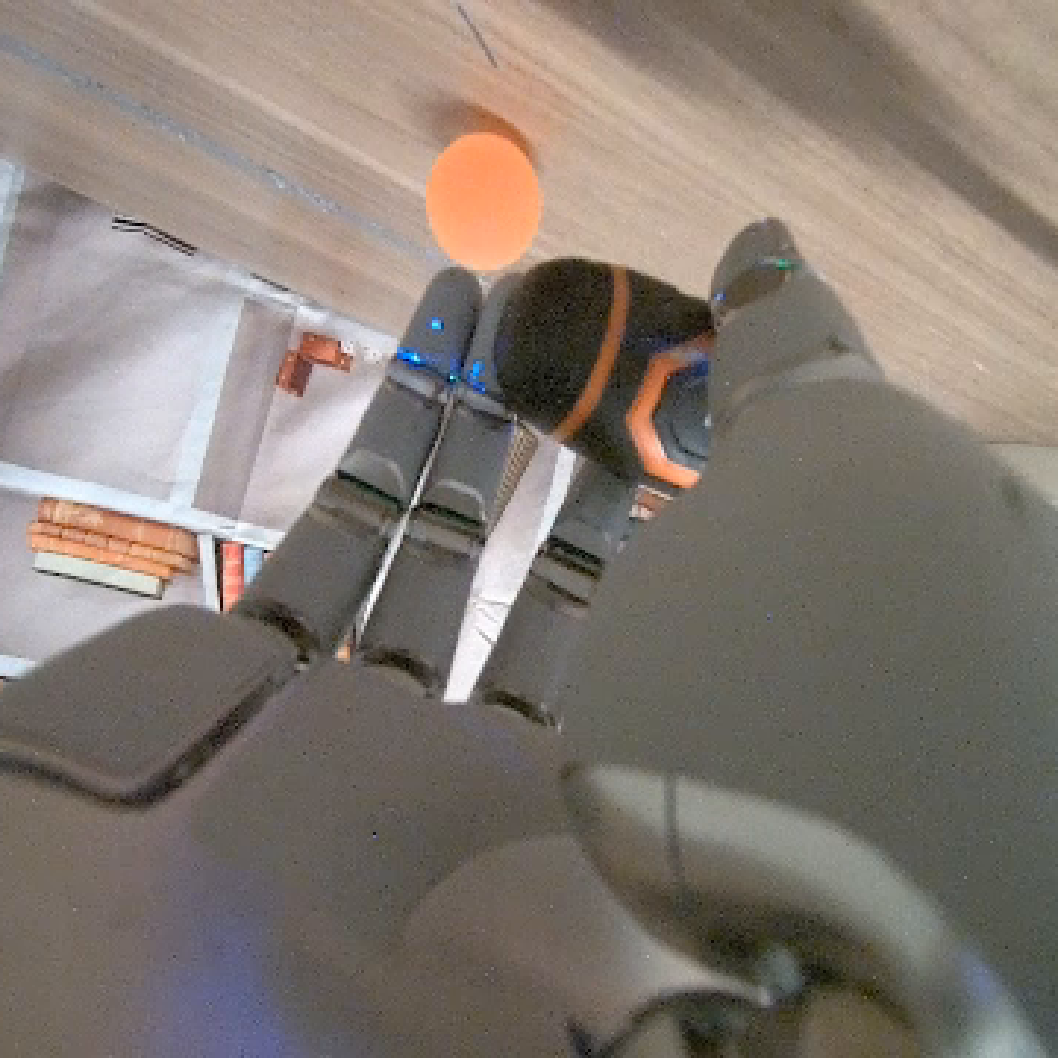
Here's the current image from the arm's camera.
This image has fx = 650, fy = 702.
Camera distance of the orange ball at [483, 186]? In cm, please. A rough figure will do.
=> Somewhere near 23 cm.
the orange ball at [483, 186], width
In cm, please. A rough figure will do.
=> 4 cm wide.
